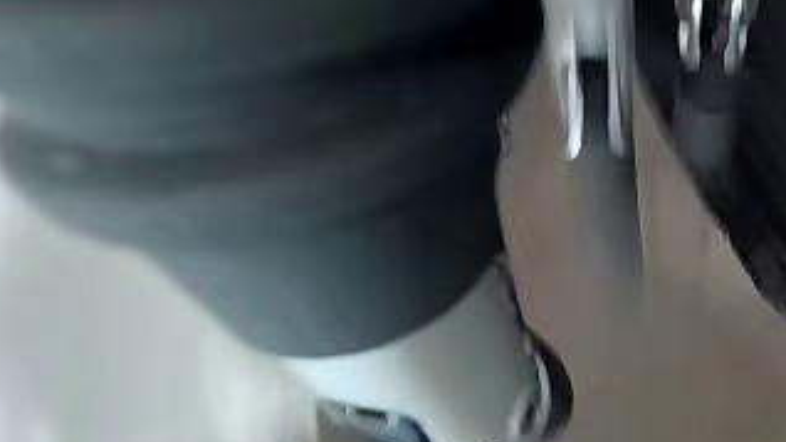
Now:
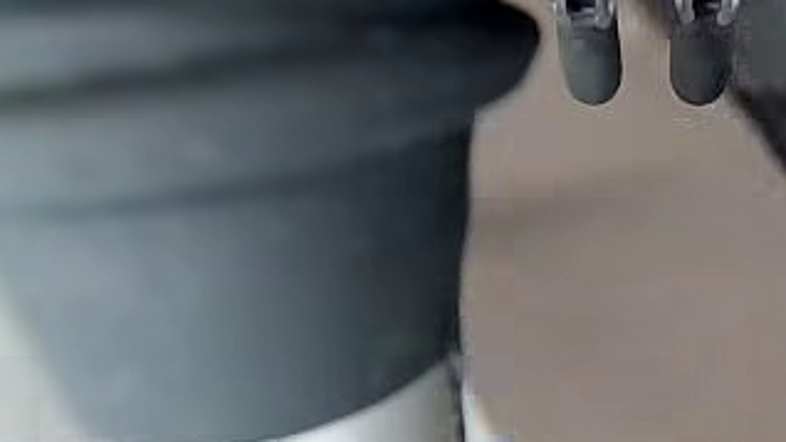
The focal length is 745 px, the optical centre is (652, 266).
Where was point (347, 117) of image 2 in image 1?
on the gripper
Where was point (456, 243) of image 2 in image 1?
on the gripper
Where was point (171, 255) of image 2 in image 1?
moved
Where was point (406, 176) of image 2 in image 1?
on the gripper
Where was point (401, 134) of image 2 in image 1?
on the gripper
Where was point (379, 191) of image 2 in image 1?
on the gripper
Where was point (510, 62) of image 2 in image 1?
on the gripper
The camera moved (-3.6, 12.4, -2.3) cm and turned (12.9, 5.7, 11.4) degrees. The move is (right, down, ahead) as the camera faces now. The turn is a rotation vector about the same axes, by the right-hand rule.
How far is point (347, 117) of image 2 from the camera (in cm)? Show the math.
In image 1: it moves with the camera, so can't triangulate
Estimated depth ≈ 5.5 cm
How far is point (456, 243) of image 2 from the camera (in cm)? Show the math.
In image 1: it moves with the camera, so can't triangulate
Estimated depth ≈ 7.0 cm
